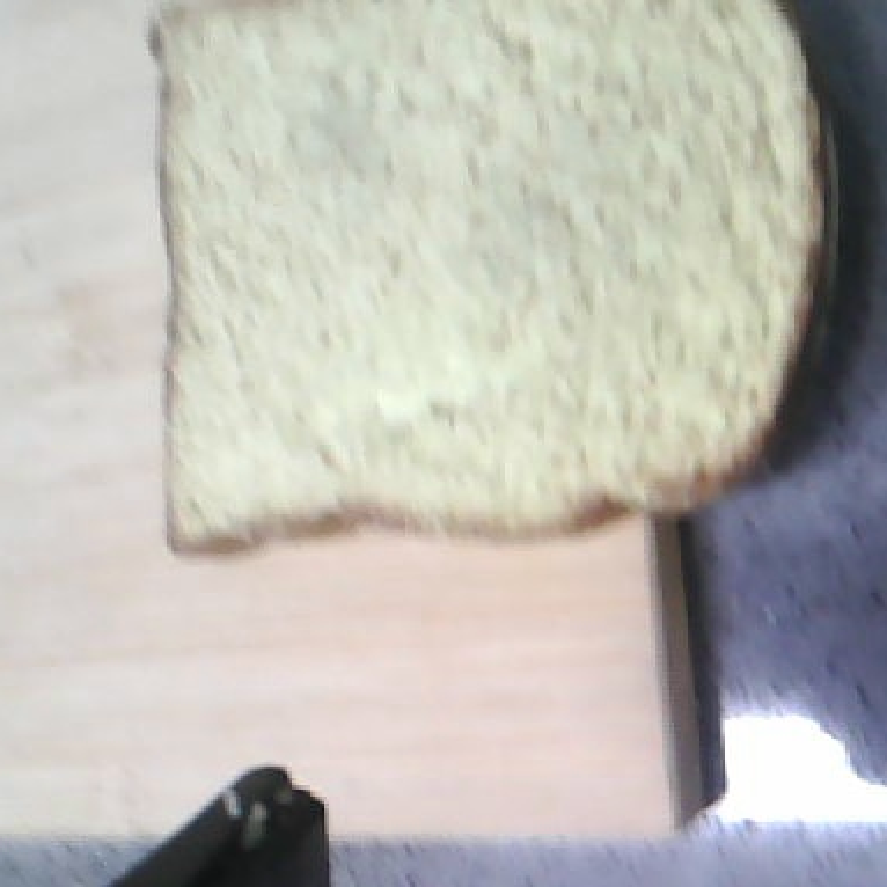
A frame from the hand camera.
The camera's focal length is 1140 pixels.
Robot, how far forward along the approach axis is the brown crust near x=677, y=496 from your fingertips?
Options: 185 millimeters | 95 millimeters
95 millimeters
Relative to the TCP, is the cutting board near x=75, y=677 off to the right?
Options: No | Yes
No
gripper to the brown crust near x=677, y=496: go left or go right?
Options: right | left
right
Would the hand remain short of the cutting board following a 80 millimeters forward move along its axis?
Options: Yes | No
Yes
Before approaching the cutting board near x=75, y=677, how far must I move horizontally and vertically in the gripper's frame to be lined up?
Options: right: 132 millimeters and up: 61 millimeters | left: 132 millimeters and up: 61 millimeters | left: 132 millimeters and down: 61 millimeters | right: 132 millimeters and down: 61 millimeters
left: 132 millimeters and down: 61 millimeters
